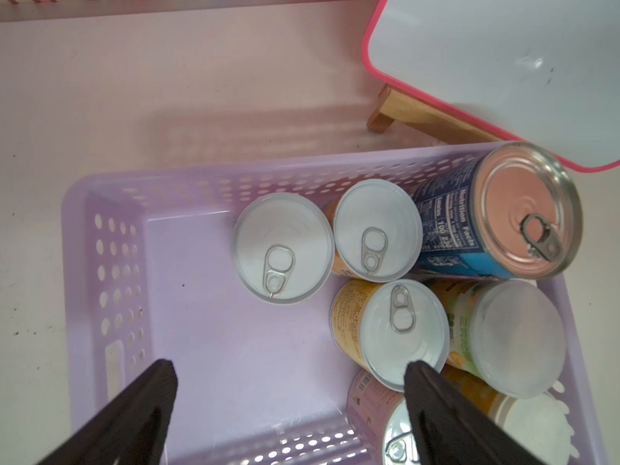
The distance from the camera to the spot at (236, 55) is 10.2 in.
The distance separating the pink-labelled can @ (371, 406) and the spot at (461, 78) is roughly 10.5 in.
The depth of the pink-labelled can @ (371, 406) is 8.5 in.
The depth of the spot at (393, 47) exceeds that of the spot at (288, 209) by 1.1 in.
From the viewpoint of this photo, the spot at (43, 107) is 8.1 in away.
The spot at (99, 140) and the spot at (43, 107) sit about 2.1 in from each other.
